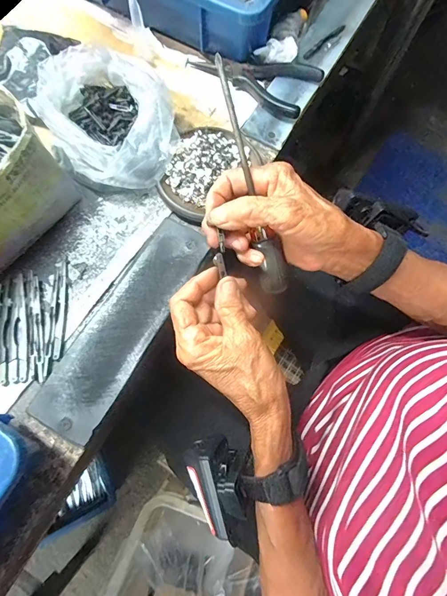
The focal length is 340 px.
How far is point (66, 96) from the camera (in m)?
0.311
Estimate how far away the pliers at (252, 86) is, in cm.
40.4
